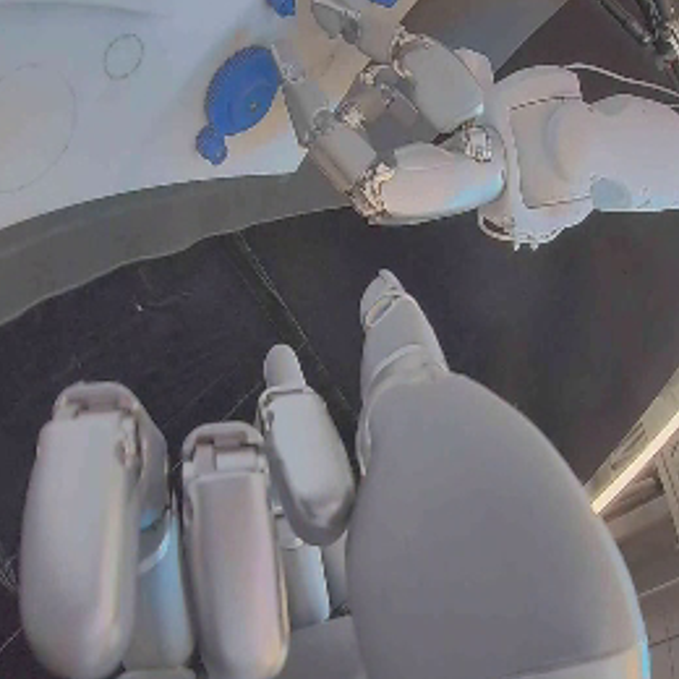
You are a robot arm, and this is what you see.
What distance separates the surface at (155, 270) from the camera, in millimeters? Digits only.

774

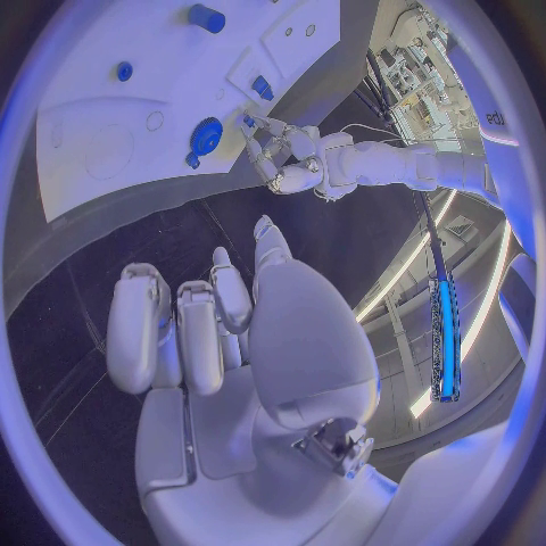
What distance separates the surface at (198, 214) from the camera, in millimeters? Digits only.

826

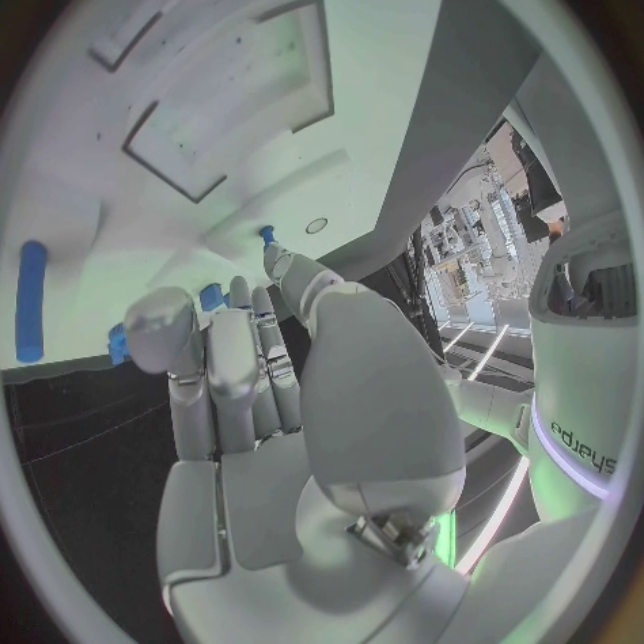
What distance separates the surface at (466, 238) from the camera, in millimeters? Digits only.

2415

